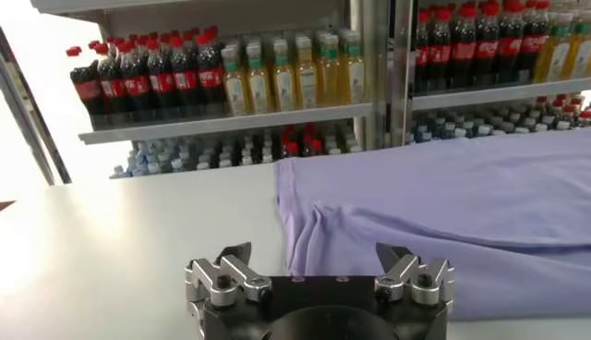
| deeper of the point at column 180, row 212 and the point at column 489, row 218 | the point at column 180, row 212 |
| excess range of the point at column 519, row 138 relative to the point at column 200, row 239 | 13.1 cm |
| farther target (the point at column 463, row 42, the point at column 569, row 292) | the point at column 463, row 42 |
